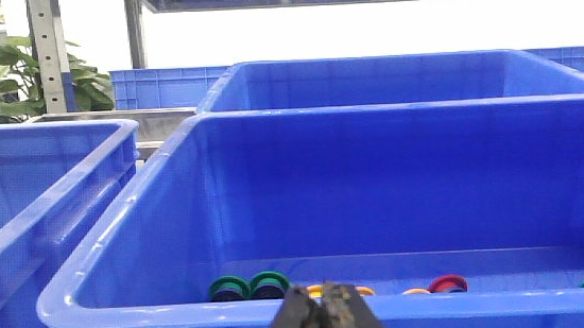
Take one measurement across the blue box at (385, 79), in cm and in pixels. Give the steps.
Physical span ≈ 42.5 cm
Edge pixels: (211, 88), (574, 71)
Apparent span = √((574 − 211)² + (88 − 71)²) = 363 px
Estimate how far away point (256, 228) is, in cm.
52.9
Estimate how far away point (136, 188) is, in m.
0.328
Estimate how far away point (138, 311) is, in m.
0.212
